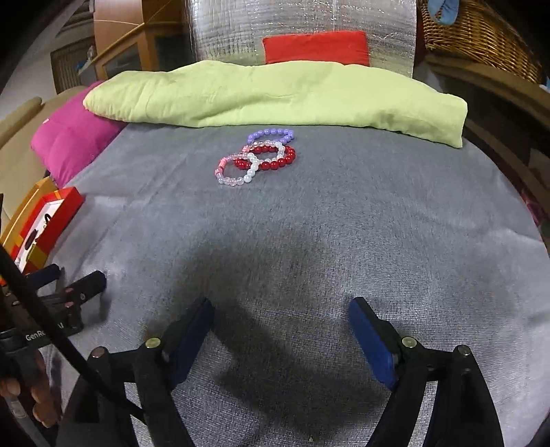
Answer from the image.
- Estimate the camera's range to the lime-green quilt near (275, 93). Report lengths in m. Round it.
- approximately 0.30 m
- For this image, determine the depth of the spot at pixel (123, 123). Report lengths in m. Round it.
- approximately 0.39 m
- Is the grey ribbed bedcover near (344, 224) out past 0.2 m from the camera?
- no
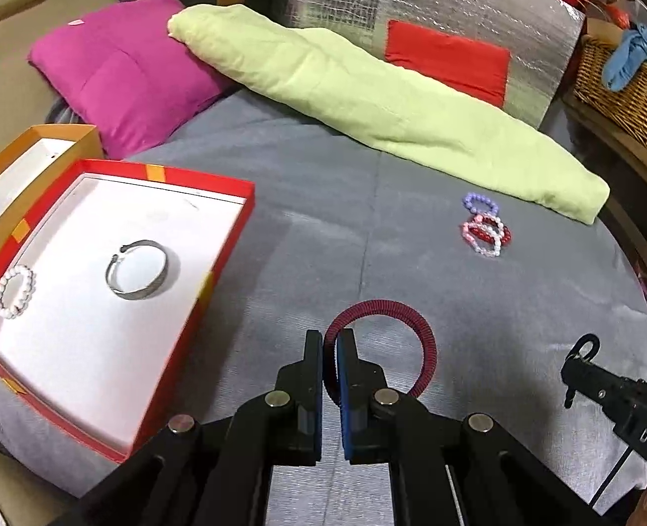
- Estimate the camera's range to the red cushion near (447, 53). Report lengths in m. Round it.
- approximately 0.71 m
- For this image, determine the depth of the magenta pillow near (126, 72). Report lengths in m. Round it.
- approximately 0.32 m
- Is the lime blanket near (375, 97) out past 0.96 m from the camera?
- no
